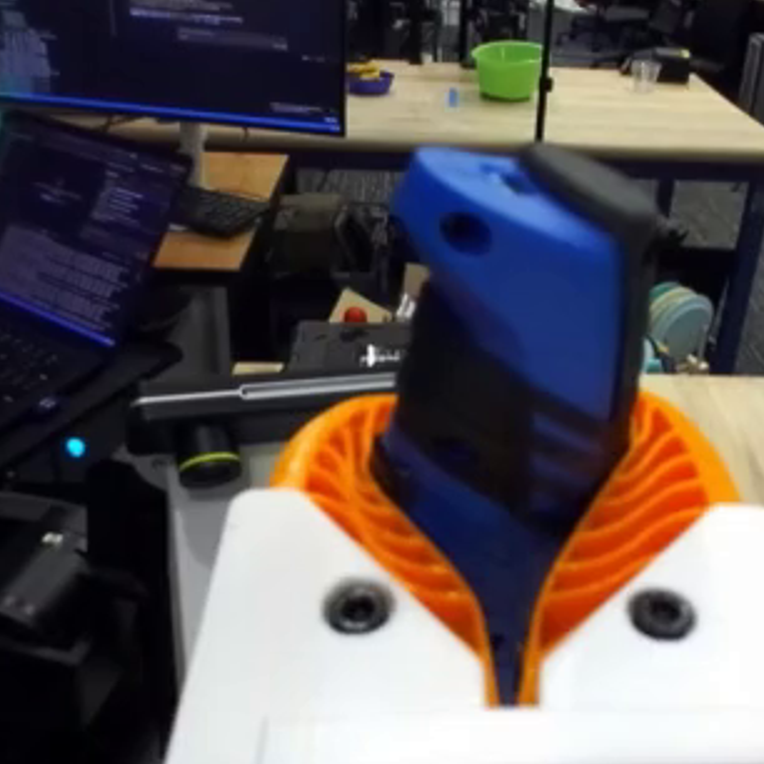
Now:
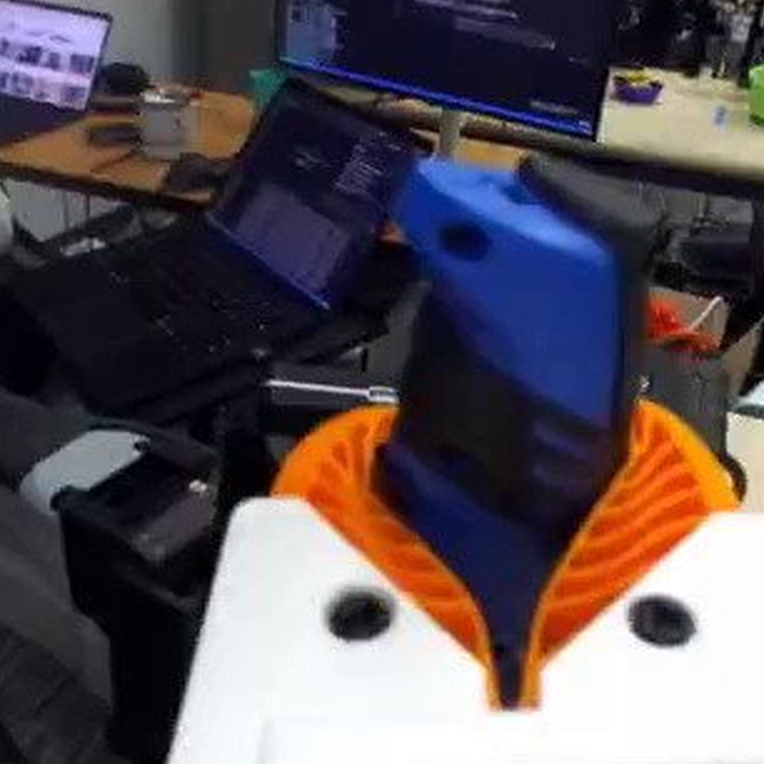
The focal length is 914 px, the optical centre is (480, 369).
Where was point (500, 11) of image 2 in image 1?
[224, 17]
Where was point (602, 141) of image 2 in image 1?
[350, 134]
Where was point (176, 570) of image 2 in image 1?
[51, 626]
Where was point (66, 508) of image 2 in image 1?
out of view
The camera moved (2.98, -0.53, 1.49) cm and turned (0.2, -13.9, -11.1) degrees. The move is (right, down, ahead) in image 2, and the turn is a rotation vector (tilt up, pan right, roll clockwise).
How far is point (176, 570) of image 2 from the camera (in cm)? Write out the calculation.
In image 1: (51, 626)
Lens distortion: small
With the camera's turn undone = (51, 626) rotated by (-0.2, 13.9, 11.1) degrees = (260, 548)
Disparity in x = 260 - 176 = 84 px
Pixels from centre = 260 - 480 = -220 px
Depth = (focal length × move right - pixels from centre × move ahead) / disparity = (914 × 2.98 - (-220) × 1.49) / 84 = (2723.72 - (-327.8)) / 84 = 3051.52 / 84 = 36.3 cm
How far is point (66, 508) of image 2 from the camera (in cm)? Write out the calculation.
In image 1: out of view, so can't triangulate
Estimated depth ≈ 38.0 cm
